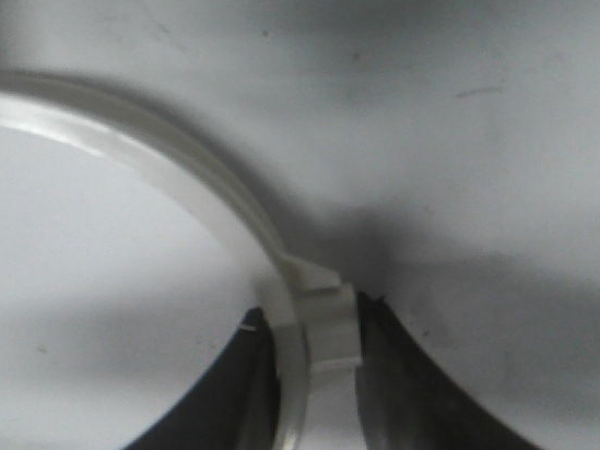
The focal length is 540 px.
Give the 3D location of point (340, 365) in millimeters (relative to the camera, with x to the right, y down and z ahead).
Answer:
(8, 28, 110)

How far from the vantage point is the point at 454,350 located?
0.132m

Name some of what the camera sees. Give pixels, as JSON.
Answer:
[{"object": "band", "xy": [128, 141]}]

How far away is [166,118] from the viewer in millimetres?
113

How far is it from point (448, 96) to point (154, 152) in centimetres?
6.1

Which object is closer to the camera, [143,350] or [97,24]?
[97,24]

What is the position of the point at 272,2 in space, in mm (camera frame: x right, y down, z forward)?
(-5, -44, 106)

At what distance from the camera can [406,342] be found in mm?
97

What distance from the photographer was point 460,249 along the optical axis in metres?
0.124

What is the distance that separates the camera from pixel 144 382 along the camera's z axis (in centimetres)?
13.4

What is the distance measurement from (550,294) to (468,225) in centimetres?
2.7

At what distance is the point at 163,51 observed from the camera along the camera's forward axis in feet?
0.357

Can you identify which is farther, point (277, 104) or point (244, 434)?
point (277, 104)

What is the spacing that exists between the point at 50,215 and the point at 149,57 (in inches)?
1.63

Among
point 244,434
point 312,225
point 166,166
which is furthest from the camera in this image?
point 312,225

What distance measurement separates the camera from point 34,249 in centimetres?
12.3

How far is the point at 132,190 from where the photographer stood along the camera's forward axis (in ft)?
0.384

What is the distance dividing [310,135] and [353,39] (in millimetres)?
22
